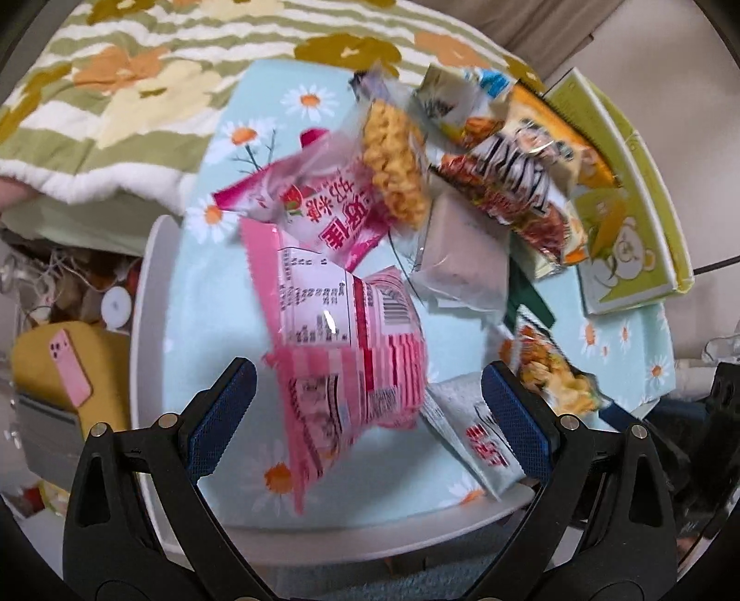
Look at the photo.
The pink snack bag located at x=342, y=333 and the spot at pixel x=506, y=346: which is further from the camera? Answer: the spot at pixel x=506, y=346
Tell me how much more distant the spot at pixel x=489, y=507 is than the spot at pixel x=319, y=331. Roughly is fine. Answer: 6 cm
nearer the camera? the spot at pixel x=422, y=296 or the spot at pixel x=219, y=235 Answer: the spot at pixel x=219, y=235
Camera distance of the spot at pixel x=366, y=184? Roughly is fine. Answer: 18 cm
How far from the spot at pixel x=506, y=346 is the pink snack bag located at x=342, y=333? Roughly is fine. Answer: 18 cm
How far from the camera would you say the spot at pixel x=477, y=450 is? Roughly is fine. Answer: 17 cm
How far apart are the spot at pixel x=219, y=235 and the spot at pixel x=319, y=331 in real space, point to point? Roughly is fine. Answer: 12 cm
